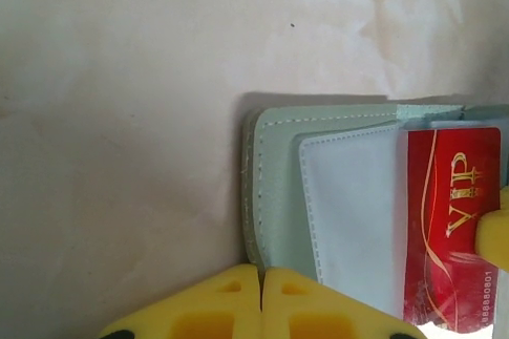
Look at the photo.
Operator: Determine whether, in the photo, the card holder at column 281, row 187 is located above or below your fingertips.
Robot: above
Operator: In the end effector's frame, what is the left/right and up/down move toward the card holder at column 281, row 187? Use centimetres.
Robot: 0.4 centimetres right; 2.1 centimetres up
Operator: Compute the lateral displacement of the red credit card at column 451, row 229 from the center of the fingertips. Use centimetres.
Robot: 6.5 centimetres right
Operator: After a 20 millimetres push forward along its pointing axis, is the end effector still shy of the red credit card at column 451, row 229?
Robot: yes
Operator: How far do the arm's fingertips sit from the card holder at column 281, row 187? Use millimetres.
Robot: 23 millimetres
